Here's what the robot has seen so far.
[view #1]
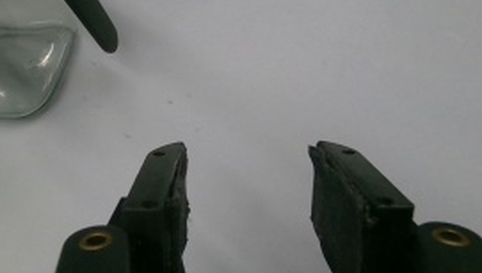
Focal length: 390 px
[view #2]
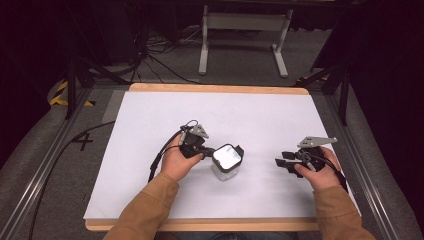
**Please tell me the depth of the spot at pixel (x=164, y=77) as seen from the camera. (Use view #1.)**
about 8.0 inches

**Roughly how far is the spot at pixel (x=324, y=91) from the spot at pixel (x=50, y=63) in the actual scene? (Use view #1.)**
about 5.9 inches

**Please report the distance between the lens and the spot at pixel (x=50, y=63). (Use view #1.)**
about 8.4 inches

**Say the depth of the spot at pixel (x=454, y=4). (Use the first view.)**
about 8.7 inches

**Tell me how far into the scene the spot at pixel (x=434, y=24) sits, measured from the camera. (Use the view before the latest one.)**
about 8.4 inches

